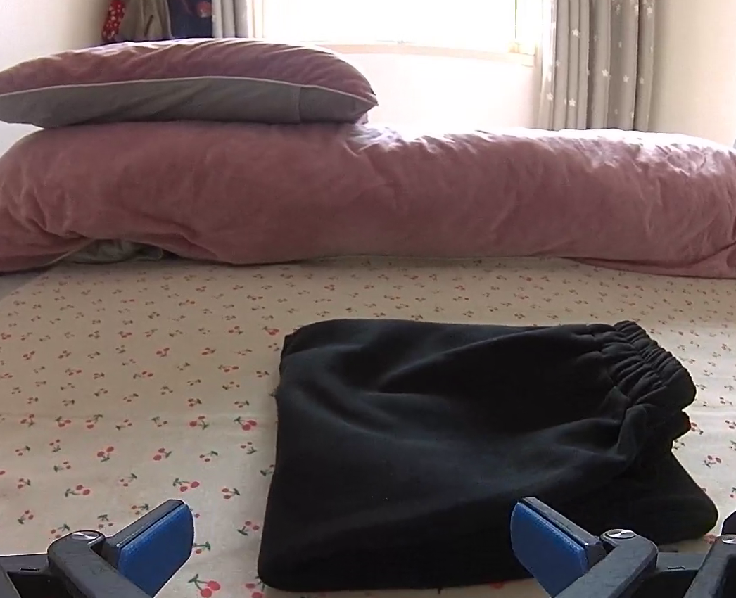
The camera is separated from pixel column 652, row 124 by 232.0 cm.
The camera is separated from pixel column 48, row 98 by 66.5 cm.
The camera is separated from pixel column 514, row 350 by 35.1 cm.
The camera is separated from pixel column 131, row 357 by 45.2 cm.
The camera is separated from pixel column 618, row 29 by 211.1 cm.
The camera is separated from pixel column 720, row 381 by 43.5 cm.
